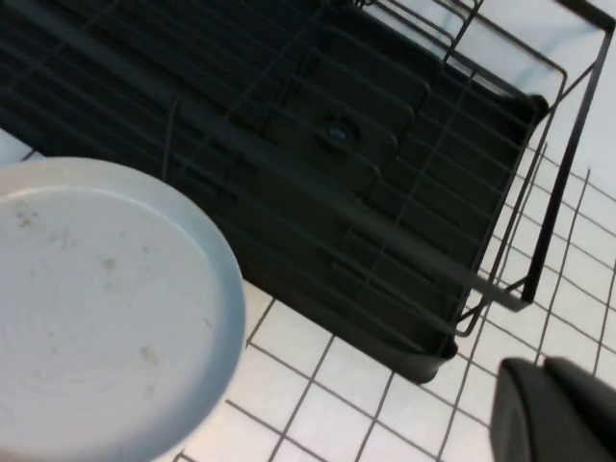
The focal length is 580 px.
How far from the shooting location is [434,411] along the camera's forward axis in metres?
0.418

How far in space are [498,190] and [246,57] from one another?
0.252 metres

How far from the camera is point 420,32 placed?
0.572 m

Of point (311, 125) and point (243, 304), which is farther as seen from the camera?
point (311, 125)

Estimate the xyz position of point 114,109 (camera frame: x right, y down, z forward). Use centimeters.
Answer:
(-14.2, -9.8, 44.7)

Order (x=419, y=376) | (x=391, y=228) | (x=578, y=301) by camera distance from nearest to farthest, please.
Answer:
1. (x=391, y=228)
2. (x=419, y=376)
3. (x=578, y=301)

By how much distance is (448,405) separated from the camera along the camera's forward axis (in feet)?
1.390

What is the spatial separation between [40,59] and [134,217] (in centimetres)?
16.6

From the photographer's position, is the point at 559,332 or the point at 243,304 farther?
the point at 559,332

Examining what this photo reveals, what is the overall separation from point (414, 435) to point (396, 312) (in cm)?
8.5

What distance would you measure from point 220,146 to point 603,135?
0.376 meters

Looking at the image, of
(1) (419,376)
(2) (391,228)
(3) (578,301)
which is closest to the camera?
(2) (391,228)

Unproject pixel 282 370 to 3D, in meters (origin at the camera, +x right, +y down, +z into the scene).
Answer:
(-0.012, 0.091, 0.396)

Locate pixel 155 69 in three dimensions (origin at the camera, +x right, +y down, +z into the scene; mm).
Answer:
(-118, -137, 477)

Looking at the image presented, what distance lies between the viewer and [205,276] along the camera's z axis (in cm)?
38.0

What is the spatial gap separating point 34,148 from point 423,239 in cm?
30.2

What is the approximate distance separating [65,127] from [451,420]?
13.76 inches

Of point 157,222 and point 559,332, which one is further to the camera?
point 559,332

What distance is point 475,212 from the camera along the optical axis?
505mm

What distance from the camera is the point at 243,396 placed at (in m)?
0.380

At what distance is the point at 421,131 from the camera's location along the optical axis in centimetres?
53.0

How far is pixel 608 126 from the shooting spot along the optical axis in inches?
22.09

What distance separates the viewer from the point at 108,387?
13.28 inches
